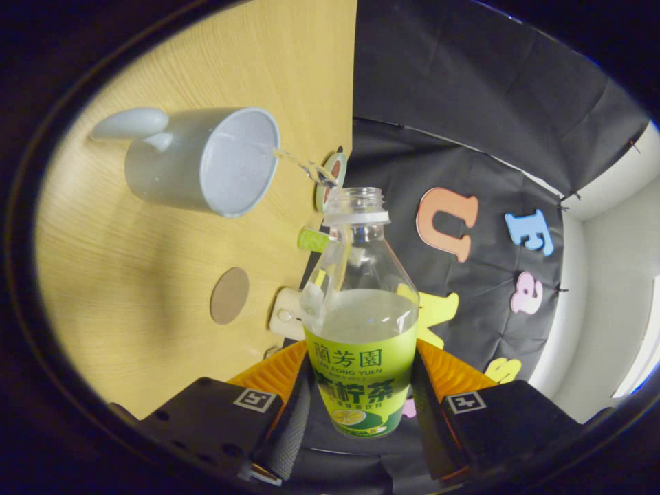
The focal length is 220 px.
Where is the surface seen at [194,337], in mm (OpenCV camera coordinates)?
(-219, 153, 265)

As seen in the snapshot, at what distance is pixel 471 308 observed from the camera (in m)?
0.722

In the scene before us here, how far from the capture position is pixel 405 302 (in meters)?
0.095

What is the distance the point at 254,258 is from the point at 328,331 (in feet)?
1.203

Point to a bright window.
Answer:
(656, 330)

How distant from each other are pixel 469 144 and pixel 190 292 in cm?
114.8

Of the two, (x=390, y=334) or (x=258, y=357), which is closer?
(x=390, y=334)

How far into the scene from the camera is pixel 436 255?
76.4cm

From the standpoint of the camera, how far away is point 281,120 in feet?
1.083

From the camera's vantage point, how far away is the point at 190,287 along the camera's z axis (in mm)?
255

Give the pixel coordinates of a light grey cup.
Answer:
(210,161)

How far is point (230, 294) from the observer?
0.362m

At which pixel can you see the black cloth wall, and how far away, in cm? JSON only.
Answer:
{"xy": [470, 137], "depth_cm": 72.7}

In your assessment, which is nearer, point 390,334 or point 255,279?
point 390,334

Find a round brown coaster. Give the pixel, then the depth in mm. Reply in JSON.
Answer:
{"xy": [229, 295], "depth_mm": 359}

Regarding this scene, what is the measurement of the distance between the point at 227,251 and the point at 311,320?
0.278 metres

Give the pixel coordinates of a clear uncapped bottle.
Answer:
[360,302]

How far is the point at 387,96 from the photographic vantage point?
2.224 ft

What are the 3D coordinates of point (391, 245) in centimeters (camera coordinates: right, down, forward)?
(21.8, -0.7, 76.8)

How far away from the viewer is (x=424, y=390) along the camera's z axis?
0.077m

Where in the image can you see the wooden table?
[147,289]

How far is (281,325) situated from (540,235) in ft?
4.077
